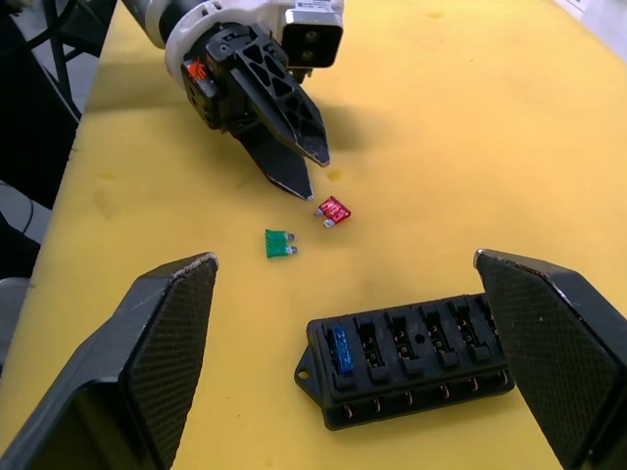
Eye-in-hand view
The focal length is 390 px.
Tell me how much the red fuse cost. The photo can't show what the red fuse cost, so I can't tell.
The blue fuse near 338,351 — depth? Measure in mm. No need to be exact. It's 177mm away.
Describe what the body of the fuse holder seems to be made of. Its body seems to be made of black plastic.
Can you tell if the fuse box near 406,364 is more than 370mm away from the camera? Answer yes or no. no
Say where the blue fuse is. The blue fuse is in the leftmost slot of the black fuse box.
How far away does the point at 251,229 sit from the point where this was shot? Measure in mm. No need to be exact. Close to 245mm.
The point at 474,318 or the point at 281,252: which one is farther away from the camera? I think the point at 281,252.
